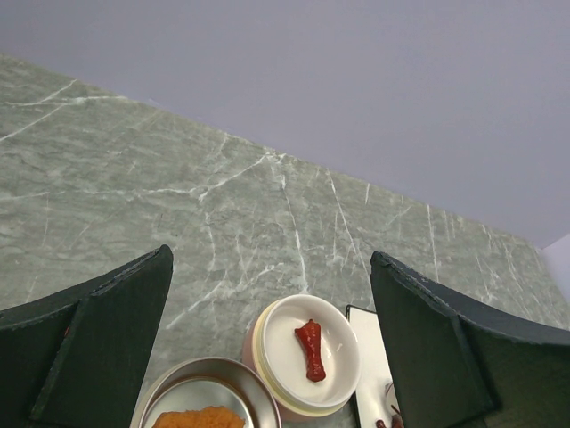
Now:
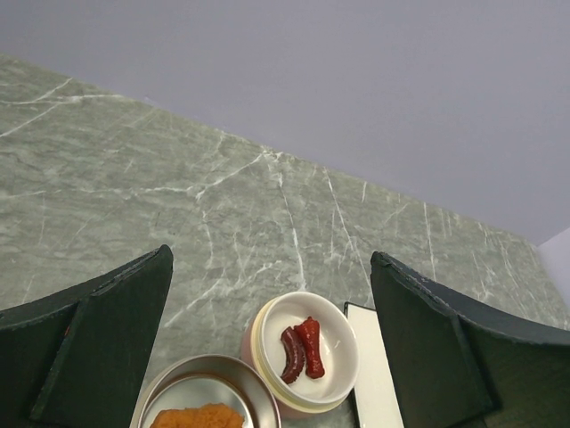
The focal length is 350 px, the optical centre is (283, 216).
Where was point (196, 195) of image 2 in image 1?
[199, 197]
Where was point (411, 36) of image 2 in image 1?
[415, 38]
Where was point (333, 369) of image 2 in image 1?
[334, 372]
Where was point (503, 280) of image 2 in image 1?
[507, 283]
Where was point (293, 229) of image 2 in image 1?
[295, 231]
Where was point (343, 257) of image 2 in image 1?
[345, 259]
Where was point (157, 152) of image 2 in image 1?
[160, 154]
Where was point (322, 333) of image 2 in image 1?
[324, 336]
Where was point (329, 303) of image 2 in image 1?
[330, 306]
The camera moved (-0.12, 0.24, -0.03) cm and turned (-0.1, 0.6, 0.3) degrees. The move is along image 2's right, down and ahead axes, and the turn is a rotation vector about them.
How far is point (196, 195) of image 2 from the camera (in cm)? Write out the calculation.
Match in image 1: (199, 197)
Lens distortion: small
With the camera's turn undone = (199, 197) rotated by (0.1, -0.6, -0.3) degrees = (195, 197)
Shift in y = 197 - 195 = 2 px, too small to triangulate
Depth: about 46.1 cm
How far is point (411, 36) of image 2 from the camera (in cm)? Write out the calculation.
Match in image 1: (415, 38)
Lens distortion: small
With the camera's turn undone = (415, 38) rotated by (0.1, -0.6, -0.3) degrees = (410, 37)
Shift in x = 410 - 411 = -1 px, too small to triangulate
Depth: about 48.9 cm
